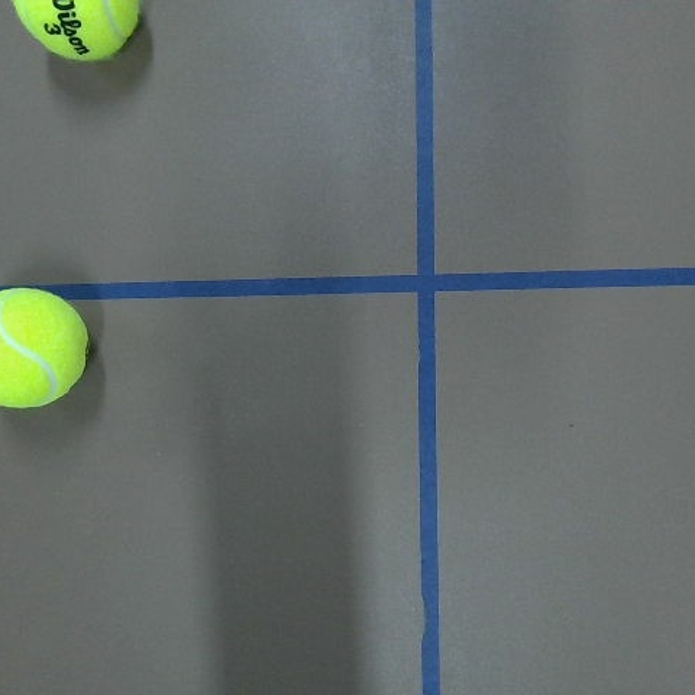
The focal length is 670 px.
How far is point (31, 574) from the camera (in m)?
0.410
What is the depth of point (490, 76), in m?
0.395
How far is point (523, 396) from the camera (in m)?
0.386
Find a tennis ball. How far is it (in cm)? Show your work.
Location: (20, 348)
Endpoints: (21, 288), (21, 407)
Size in pixels = 407 − 288 = 119 px
Real size ≈ 6.5 cm
Distance = focal length × real size ÷ size in pixels = 670 × 6.5 ÷ 119 = 36.6 cm
